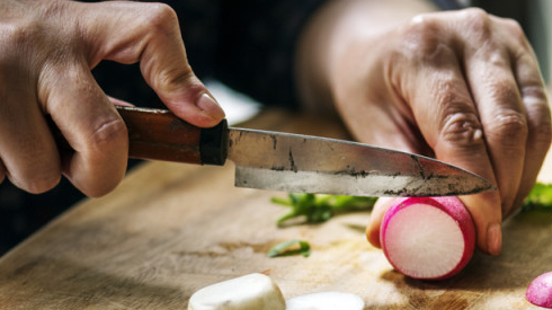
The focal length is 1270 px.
### how far apart the knife at (x=295, y=160) and the sliced radish at (x=234, y=306)
In inches, please.
3 inches.

### I want to know how far the knife is from the camera. In inches, please.
22 inches.

### How far are the point at (x=159, y=195) and the point at (x=80, y=272) from each other? In inches, please.
4 inches.

### Camera-to-whole radish at (x=428, y=237) range? In inches, please.
22 inches.

### Tell me which of the point at (x=368, y=81) and the sliced radish at (x=234, y=306) sits nearer to the lens.
The sliced radish at (x=234, y=306).

### depth of the point at (x=159, y=195)
In inches, please.
27 inches.

